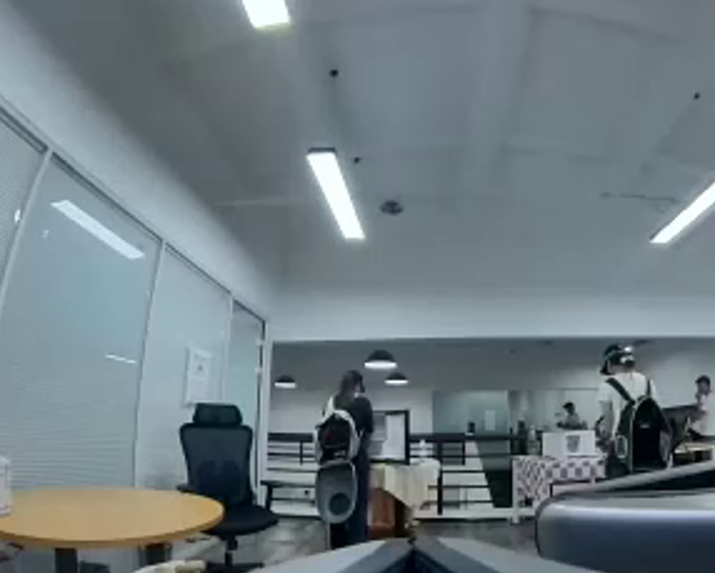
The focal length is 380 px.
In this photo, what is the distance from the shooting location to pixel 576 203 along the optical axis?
399.2 cm

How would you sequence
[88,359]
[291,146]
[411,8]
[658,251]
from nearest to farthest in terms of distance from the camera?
1. [88,359]
2. [411,8]
3. [291,146]
4. [658,251]

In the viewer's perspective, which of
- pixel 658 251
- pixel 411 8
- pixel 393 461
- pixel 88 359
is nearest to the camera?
pixel 88 359

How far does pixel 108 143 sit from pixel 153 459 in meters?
2.08

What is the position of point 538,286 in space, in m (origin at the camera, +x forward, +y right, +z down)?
(4.182, 2.151, -0.040)

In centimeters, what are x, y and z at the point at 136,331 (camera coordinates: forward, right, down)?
(233.7, -147.3, 26.4)

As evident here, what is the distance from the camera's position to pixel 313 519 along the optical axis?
377.2 centimetres

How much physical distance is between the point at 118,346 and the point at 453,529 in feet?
10.73

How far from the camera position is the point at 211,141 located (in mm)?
3354

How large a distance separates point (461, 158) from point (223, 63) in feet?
7.61

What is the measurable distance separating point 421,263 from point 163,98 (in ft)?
10.38

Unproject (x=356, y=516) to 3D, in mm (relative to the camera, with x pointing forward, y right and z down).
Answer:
(2383, -38, 1639)

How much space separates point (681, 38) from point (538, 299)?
9.777 ft

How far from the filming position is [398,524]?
3.08 m

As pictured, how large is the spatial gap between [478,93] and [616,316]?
2.99 meters

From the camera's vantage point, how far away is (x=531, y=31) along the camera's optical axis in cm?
236.7

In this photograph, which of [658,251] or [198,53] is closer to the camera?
[198,53]

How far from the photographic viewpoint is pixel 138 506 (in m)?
1.21

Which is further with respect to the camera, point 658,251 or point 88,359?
point 658,251

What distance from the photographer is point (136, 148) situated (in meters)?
2.41

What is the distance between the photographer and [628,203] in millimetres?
3822

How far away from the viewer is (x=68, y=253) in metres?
1.84

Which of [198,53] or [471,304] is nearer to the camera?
[198,53]
